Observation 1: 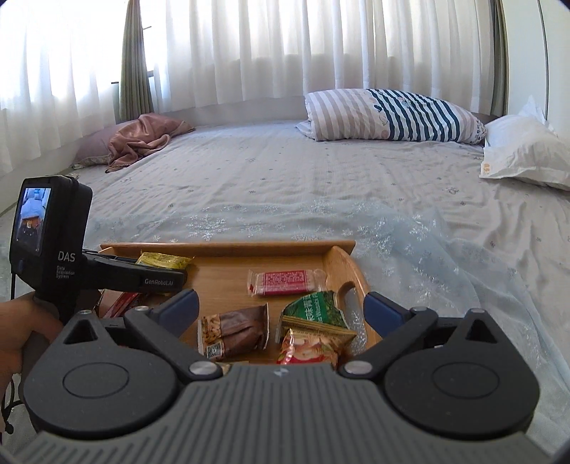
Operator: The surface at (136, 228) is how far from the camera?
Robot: 42.2 cm or so.
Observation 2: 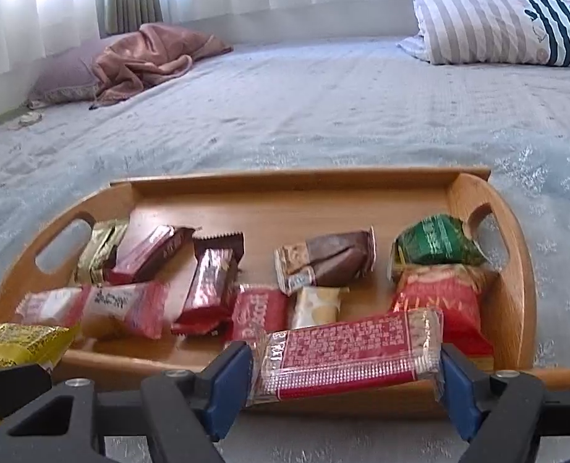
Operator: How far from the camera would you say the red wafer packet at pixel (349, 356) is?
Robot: 13.5 cm from the camera.
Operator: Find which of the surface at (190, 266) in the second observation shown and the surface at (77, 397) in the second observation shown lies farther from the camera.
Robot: The surface at (190, 266) in the second observation shown, by depth.
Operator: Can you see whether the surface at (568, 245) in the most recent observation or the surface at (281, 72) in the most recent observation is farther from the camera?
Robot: The surface at (281, 72) in the most recent observation lies farther out.
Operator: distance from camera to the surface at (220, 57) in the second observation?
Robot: Approximately 149.9 cm.
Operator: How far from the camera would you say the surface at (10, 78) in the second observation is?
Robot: Somewhere near 118.1 cm.
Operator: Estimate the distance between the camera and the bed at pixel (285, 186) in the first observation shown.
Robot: The camera is 57.2 cm from the bed at pixel (285, 186) in the first observation shown.
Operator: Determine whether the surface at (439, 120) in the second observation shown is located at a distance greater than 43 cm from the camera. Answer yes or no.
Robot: yes
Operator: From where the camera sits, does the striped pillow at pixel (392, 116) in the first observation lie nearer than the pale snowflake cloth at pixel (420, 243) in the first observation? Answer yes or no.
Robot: no
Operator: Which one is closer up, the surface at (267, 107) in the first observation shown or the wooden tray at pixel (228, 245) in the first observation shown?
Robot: That would be the wooden tray at pixel (228, 245) in the first observation shown.
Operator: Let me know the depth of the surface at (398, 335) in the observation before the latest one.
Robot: That's 7.0 cm.
